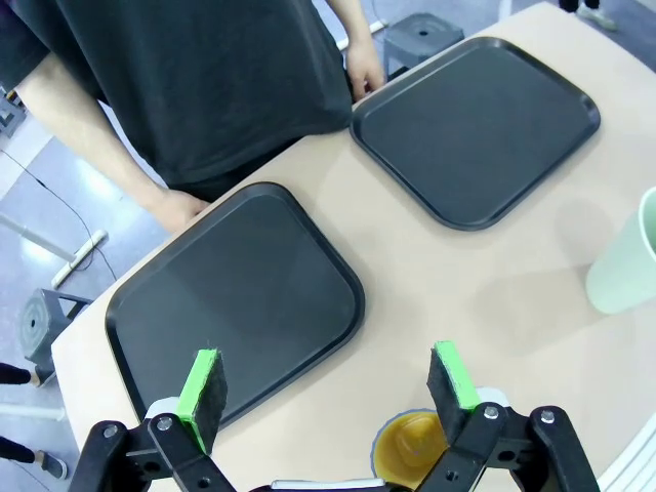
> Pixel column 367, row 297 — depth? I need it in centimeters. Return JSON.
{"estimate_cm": 42.4}
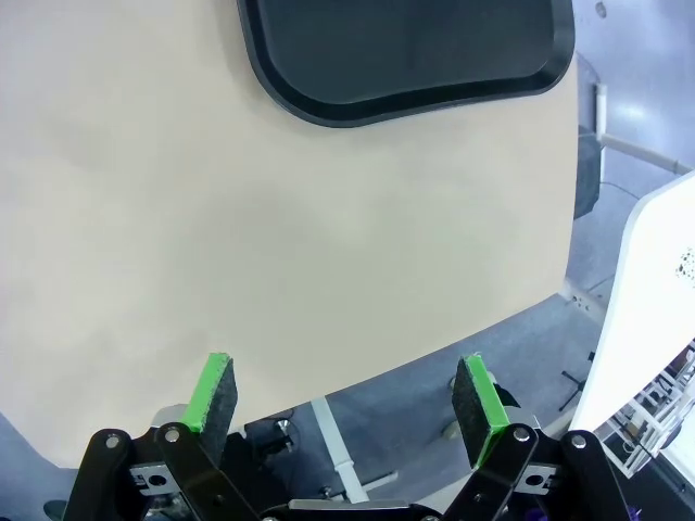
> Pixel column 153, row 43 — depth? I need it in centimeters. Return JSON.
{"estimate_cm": 18.3}
